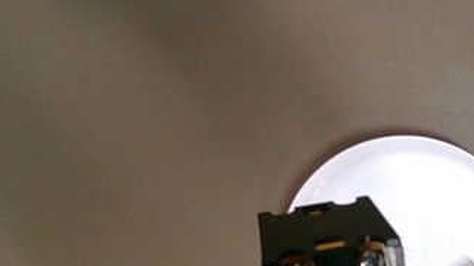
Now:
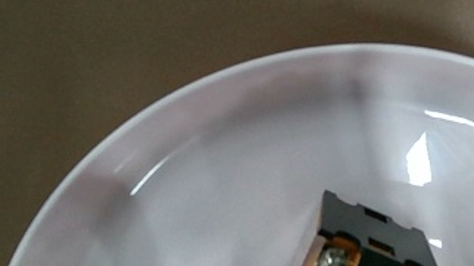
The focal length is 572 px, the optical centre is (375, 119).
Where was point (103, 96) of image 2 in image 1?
[285, 193]
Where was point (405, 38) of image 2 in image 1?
[370, 137]
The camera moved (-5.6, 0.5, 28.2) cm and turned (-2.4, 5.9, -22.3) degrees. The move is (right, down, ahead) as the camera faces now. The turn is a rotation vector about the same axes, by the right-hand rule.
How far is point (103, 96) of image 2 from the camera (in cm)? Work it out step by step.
In image 1: (285, 193)
Lens distortion: small
With the camera's turn undone = (285, 193) rotated by (2.4, -5.9, 22.3) degrees = (208, 119)
Shift in x = 208 - 103 = 105 px
Pixels from centre = 208 - 375 = -167 px
Depth = (focal length * move right - pixels from centre * move ahead) / shift = (572 * (-5.6) - (-167) * 28.2) / 105 = (-3203.2 - (-4709.4)) / 105 = 1506.2 / 105 = 14.3 cm
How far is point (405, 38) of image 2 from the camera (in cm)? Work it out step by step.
In image 1: (370, 137)
Lens distortion: small
With the camera's turn undone = (370, 137) rotated by (2.4, -5.9, 22.3) degrees = (310, 99)
Shift in x = 310 - 405 = -95 px
Pixels from centre = 310 - 375 = -65 px
Depth = (focal length * move right - pixels from centre * move ahead) / shift = (572 * (-5.6) - (-65) * 28.2) / (-95) = (-3203.2 - (-1833)) / (-95) = -1370.2 / (-95) = 14.4 cm
